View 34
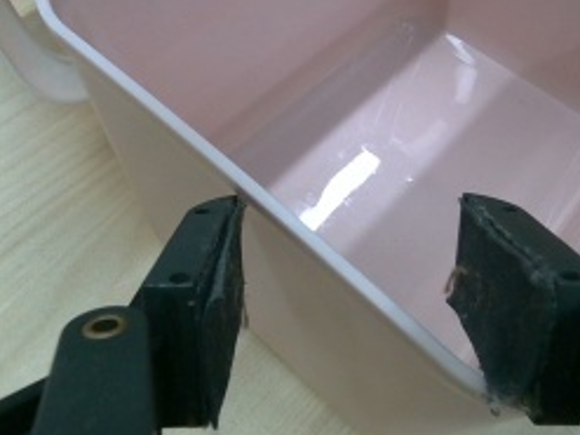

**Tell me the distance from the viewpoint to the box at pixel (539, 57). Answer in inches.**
Depth: 10.5 inches.

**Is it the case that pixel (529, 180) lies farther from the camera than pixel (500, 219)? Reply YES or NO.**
YES.

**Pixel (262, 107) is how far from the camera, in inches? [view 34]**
Looks like 9.4 inches.

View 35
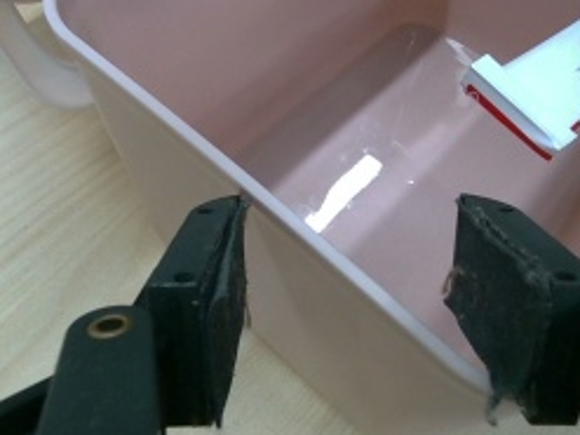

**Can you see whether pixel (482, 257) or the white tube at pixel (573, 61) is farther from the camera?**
Farther: the white tube at pixel (573, 61)

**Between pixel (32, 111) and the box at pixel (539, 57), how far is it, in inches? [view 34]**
Around 10.6 inches, point to point.

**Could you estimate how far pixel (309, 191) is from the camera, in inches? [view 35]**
9.6 inches, roughly.

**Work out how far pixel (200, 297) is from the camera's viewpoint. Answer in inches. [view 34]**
Looks like 2.8 inches.

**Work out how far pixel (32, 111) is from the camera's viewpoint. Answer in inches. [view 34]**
10.3 inches.

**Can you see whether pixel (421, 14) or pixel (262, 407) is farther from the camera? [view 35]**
I'd go with pixel (421, 14).

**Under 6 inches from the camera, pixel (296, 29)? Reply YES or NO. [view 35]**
NO.

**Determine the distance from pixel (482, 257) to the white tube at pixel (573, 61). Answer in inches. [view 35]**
They're about 3.8 inches apart.

